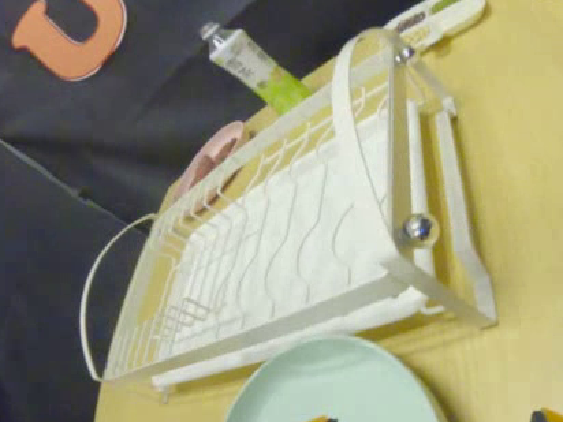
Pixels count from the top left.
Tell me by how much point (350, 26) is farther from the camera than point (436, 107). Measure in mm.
401 mm

